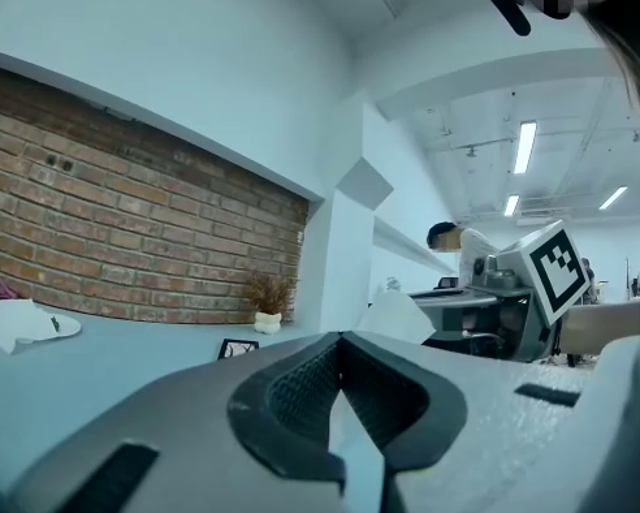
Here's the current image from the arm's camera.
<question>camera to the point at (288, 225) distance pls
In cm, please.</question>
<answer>Maybe 101.5 centimeters.</answer>
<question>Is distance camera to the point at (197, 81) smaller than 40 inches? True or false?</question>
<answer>true</answer>
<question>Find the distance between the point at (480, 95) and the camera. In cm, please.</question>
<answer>Depth: 142.1 centimeters.</answer>
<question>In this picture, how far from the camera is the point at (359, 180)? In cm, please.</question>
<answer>I'd say 100.9 centimeters.</answer>
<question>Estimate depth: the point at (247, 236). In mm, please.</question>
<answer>Somewhere near 860 millimeters.</answer>
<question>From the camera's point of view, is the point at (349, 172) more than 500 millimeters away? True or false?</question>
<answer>true</answer>
